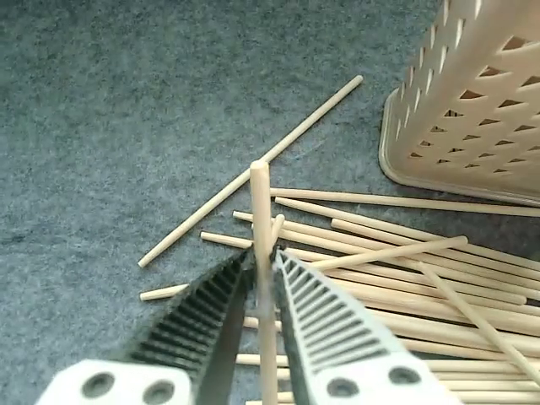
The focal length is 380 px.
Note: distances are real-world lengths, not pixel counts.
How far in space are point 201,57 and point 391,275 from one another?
0.201 meters

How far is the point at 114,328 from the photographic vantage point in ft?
0.727

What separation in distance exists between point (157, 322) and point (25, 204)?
0.202 metres

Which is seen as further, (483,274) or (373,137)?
(373,137)

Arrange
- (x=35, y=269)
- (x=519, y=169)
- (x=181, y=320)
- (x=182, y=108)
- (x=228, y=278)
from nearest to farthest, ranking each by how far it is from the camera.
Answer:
(x=181, y=320)
(x=228, y=278)
(x=519, y=169)
(x=35, y=269)
(x=182, y=108)

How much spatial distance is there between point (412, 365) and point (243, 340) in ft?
0.508

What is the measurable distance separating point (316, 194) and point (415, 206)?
63 mm

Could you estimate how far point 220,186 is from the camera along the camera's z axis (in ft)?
0.818

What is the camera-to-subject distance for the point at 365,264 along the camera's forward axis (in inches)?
9.01

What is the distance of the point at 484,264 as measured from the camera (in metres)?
0.227

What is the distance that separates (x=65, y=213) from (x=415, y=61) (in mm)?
231

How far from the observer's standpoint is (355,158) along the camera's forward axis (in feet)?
0.839

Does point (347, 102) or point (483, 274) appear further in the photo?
point (347, 102)

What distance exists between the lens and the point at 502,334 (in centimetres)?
20.9

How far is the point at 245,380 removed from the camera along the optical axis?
0.698ft

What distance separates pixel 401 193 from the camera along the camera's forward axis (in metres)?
0.247

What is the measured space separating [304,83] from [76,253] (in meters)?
0.190

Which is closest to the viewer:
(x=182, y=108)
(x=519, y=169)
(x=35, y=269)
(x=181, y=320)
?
(x=181, y=320)

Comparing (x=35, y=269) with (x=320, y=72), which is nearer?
(x=35, y=269)

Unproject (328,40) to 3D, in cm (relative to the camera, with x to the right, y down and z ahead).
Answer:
(4.4, -12.0, 28.6)

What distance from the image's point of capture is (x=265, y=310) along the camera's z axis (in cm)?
13.9

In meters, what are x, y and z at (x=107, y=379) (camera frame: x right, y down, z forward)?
(-0.032, 0.035, 0.076)

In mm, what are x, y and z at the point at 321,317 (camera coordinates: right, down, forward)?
(13, 29, 97)
